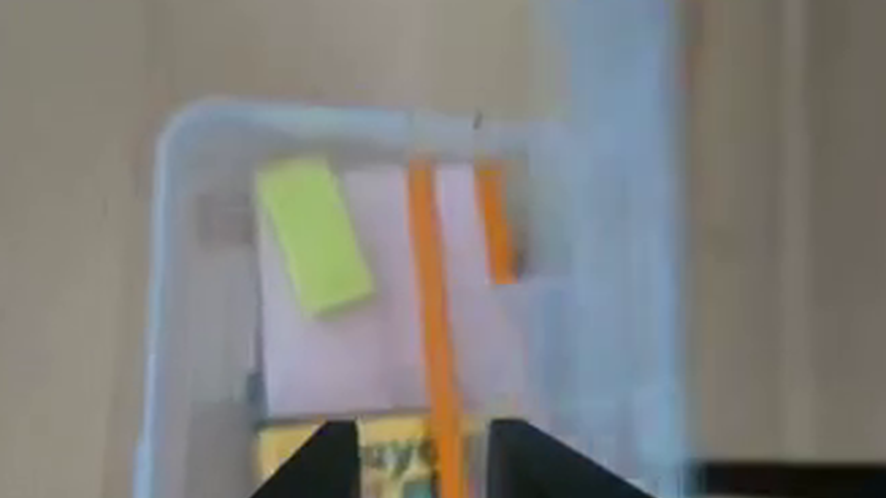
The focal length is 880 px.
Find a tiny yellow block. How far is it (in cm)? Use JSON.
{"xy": [304, 207], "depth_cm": 26.5}
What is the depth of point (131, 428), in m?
0.257
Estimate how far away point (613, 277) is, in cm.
28.8
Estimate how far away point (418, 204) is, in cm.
27.9
